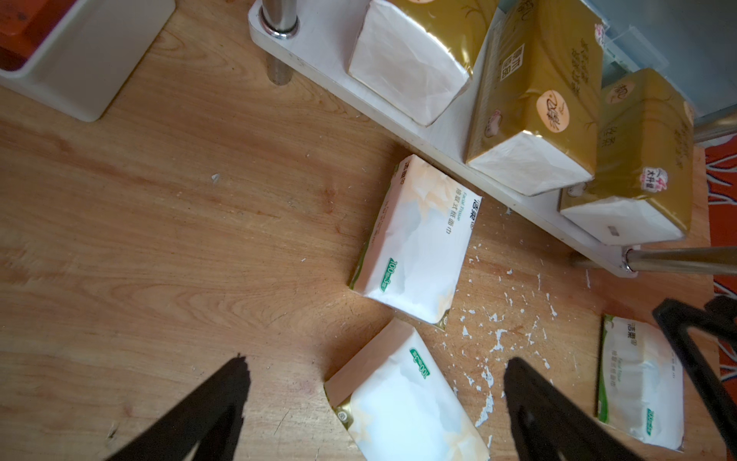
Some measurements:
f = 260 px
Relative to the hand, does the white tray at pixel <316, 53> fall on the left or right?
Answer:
Left.
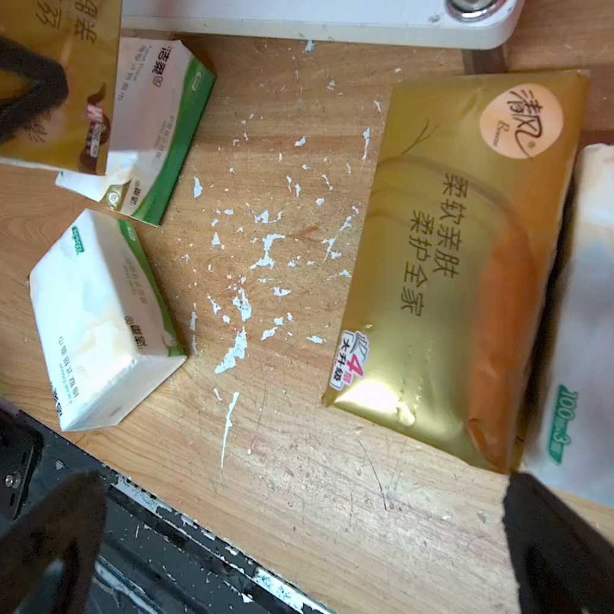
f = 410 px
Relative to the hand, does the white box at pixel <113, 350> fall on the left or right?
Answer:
Left.
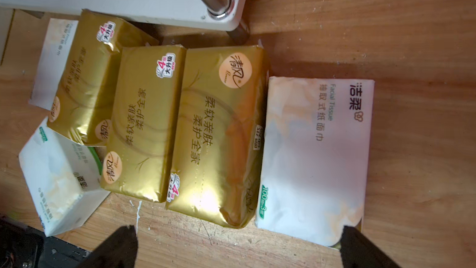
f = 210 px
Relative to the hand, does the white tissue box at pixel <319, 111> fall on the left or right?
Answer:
Right.
